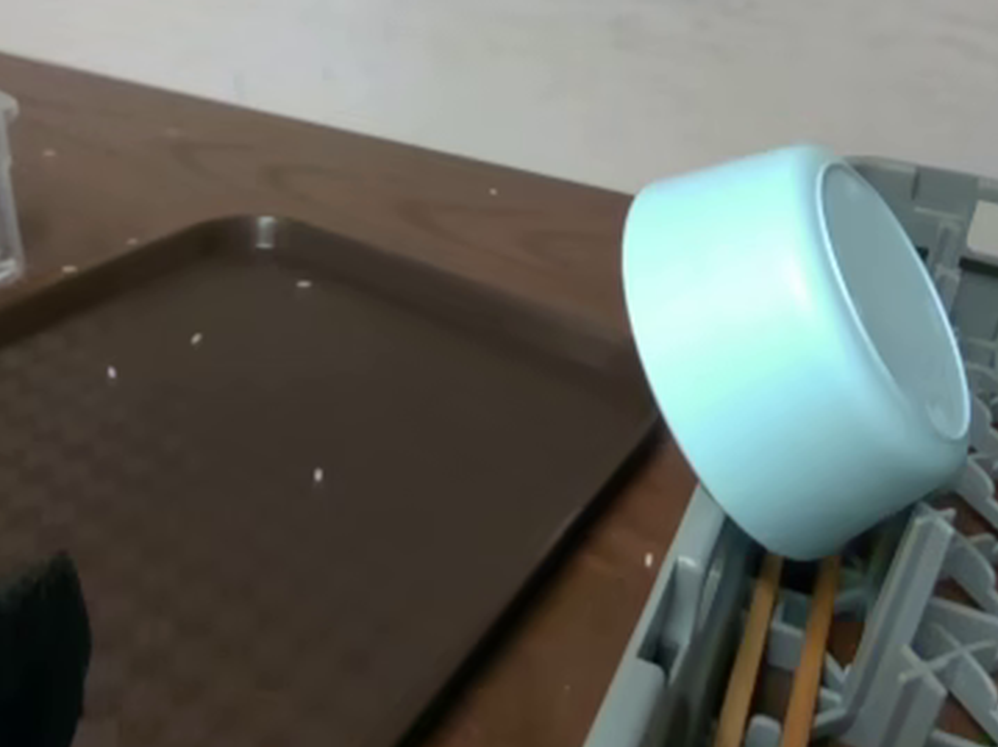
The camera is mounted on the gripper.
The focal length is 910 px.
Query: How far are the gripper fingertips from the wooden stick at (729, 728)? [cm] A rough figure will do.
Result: About 19 cm.
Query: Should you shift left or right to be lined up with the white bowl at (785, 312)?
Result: Right.
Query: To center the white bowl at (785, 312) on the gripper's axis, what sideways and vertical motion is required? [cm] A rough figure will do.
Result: Right 5 cm; down 2 cm.
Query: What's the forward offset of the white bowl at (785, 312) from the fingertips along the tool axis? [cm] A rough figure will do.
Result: About 12 cm.
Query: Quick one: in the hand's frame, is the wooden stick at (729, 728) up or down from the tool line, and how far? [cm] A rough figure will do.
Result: Down 15 cm.
